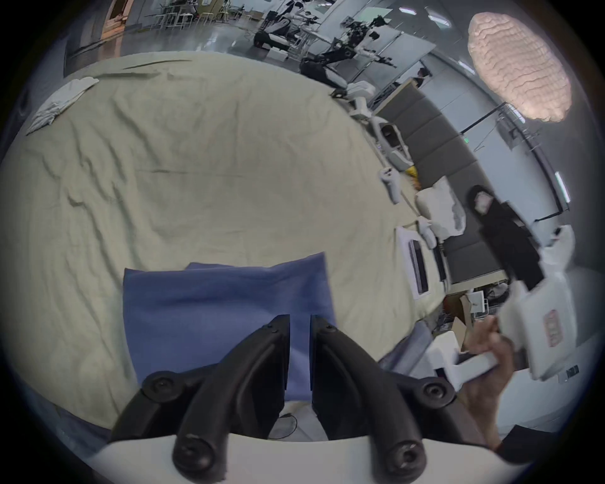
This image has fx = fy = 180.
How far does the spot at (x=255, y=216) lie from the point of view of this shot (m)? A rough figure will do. 0.25
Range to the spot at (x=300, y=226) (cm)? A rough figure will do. 28
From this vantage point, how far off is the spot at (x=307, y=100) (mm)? 495
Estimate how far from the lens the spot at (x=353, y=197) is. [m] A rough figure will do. 0.39
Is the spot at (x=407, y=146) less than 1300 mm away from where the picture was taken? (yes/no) Yes
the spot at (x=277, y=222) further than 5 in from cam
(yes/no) Yes
